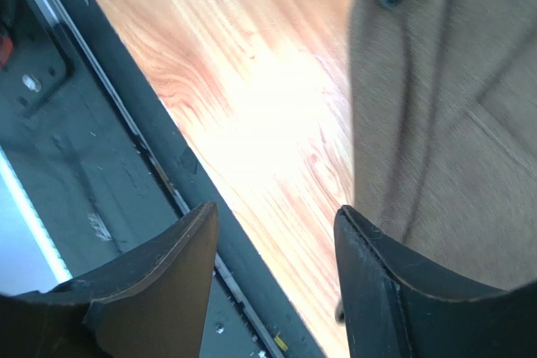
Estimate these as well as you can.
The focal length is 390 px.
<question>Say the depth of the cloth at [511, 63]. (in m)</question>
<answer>0.239 meters</answer>
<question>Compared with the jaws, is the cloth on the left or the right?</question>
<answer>right</answer>
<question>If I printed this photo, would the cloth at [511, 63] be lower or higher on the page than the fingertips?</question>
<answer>higher</answer>
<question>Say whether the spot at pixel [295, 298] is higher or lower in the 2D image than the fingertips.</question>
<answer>lower</answer>
